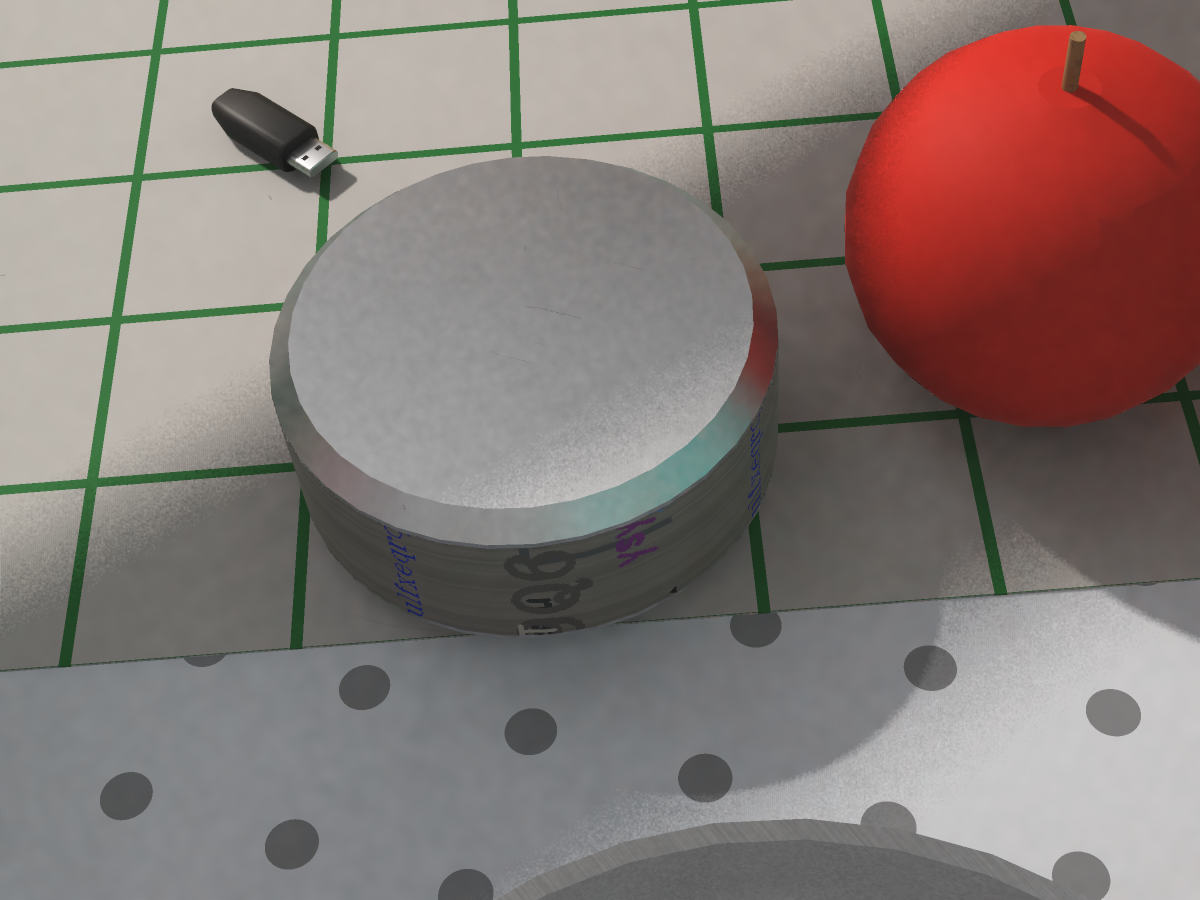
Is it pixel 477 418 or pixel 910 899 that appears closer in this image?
pixel 910 899

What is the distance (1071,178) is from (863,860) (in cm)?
11.0

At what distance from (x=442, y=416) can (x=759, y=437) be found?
0.052 meters

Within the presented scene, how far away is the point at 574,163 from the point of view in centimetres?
33.1

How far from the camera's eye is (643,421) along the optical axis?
294 mm

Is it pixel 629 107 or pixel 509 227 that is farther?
pixel 629 107

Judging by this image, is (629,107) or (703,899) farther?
(629,107)

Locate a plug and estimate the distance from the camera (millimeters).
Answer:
(272, 132), 382 millimeters

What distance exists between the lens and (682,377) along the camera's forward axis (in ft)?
0.982

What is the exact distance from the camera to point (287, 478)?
337mm

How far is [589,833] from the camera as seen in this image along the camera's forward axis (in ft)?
0.955

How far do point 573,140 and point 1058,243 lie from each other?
5.07 inches

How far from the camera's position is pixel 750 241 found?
0.364m

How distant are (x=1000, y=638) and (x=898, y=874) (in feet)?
0.231

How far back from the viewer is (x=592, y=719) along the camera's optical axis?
303 mm

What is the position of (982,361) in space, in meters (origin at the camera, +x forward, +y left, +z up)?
(0.299, -0.061, 0.014)

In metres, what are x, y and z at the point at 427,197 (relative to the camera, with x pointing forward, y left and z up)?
(0.328, 0.030, 0.044)

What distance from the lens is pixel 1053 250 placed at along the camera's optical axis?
286mm
